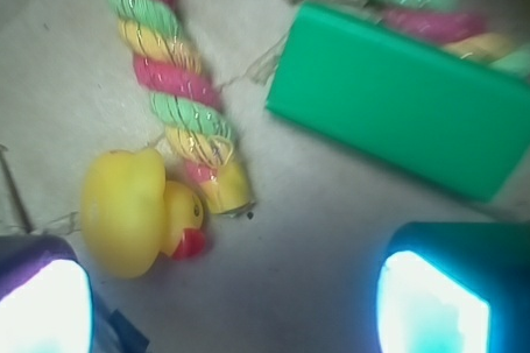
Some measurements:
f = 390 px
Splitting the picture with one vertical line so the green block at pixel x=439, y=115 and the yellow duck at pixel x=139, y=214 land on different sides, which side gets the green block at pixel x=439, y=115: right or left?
Right.
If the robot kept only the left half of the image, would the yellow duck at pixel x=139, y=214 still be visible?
Yes.
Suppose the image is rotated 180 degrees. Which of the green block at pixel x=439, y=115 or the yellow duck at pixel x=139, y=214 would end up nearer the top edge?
The yellow duck.
